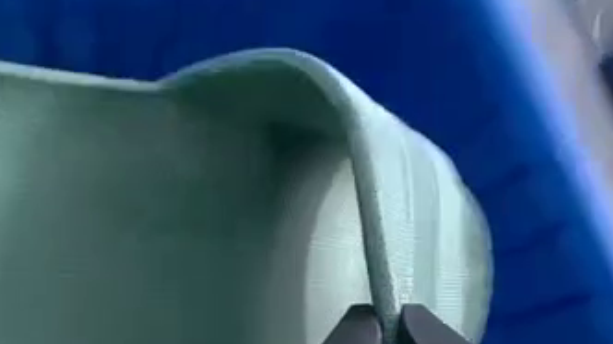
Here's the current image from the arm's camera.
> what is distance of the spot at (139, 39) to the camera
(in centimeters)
37.1 centimeters
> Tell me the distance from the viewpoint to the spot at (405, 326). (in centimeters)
9.2 centimeters
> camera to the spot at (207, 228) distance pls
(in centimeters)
17.2 centimeters
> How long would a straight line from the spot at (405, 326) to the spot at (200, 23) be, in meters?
0.320 meters
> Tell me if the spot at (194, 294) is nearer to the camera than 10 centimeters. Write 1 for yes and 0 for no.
0
